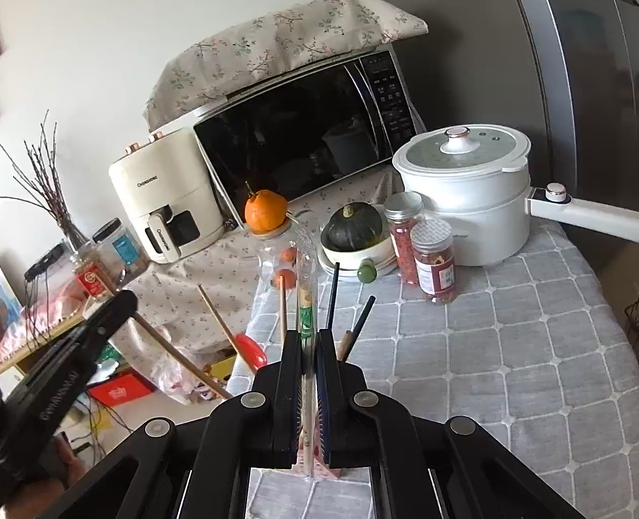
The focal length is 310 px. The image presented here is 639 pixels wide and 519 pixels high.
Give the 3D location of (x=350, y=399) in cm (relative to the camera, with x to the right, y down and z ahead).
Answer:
(0.9, 3.8, 7.9)

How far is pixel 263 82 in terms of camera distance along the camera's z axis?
0.531 m

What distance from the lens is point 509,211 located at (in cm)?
39.1

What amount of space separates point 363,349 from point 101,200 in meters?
0.910

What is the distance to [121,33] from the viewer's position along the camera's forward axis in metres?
0.598

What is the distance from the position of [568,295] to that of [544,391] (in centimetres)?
16.0

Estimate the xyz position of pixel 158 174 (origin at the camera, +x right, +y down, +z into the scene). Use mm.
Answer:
(-356, -189, 608)

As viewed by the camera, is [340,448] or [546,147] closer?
[340,448]

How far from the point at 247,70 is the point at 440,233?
17.50 inches

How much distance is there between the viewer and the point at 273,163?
2.017 ft

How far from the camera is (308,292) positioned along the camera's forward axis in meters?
0.136

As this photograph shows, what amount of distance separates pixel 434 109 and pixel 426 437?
0.932 meters

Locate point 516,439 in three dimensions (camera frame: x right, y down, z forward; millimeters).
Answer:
(212, 191, 241)

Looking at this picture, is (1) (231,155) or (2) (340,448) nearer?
(2) (340,448)

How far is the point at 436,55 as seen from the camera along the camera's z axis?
25.18 inches

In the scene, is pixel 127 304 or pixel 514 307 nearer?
pixel 127 304

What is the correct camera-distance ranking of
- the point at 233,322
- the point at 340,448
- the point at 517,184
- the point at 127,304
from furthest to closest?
the point at 233,322, the point at 517,184, the point at 127,304, the point at 340,448

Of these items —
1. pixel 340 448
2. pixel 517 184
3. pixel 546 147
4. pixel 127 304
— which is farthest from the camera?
pixel 546 147

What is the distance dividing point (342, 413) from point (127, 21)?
3.525 feet

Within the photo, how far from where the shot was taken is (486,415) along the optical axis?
0.926 ft

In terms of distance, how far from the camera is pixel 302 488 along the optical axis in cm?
28.7

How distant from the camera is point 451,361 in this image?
14.20 inches

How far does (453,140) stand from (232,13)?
739 millimetres
